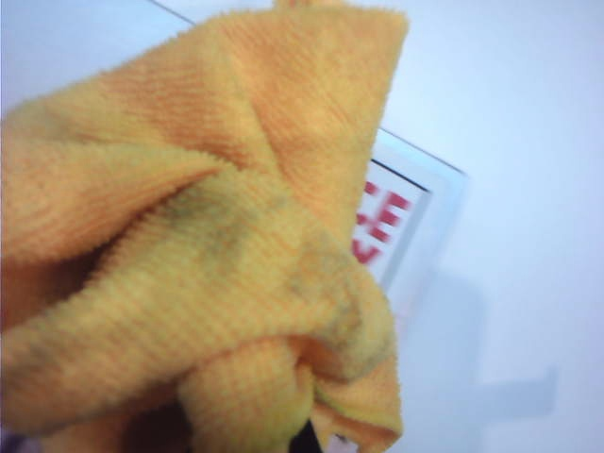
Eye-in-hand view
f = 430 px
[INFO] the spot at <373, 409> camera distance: 98 millimeters
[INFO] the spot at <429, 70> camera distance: 162 millimeters
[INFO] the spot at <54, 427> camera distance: 67 millimeters
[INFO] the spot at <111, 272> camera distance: 70 millimeters
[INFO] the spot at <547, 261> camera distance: 180 millimeters
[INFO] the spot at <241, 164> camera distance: 90 millimeters
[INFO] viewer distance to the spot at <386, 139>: 139 millimeters
